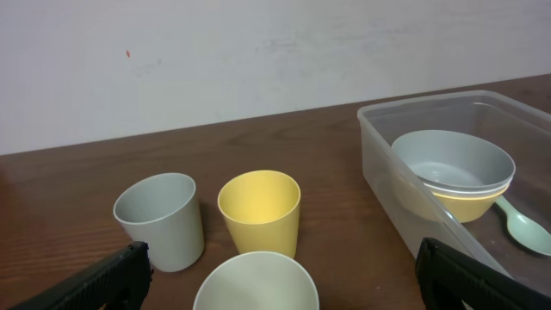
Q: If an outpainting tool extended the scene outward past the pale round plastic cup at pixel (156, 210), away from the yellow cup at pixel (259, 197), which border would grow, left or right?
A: Left
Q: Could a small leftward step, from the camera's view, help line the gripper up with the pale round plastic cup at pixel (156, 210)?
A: Yes
